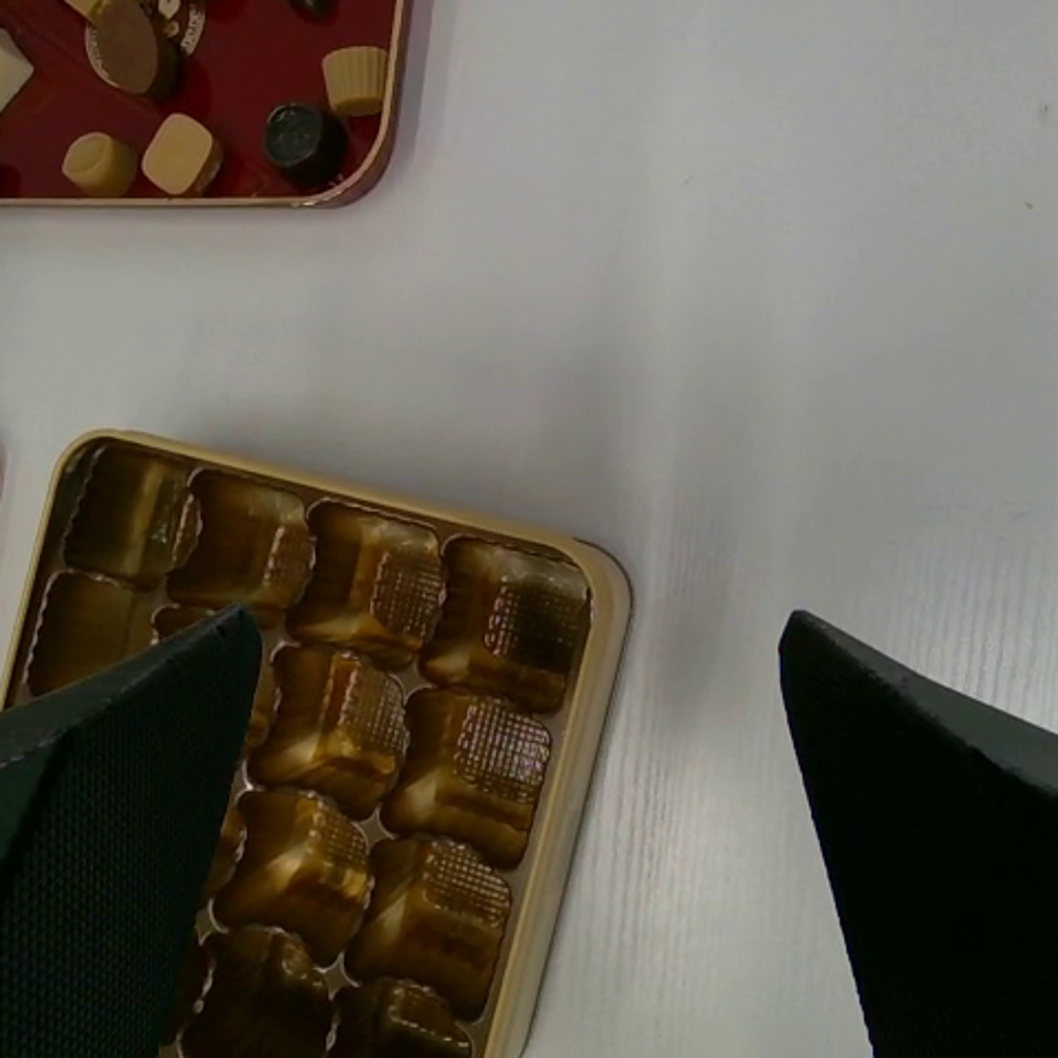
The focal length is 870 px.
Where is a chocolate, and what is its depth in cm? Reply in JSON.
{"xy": [305, 142], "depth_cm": 29.7}
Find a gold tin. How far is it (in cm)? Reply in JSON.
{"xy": [389, 871], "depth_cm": 26.0}
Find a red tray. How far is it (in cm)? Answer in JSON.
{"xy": [252, 54], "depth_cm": 32.1}
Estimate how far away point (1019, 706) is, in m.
0.245
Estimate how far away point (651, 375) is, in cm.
27.8
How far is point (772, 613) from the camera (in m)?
0.264
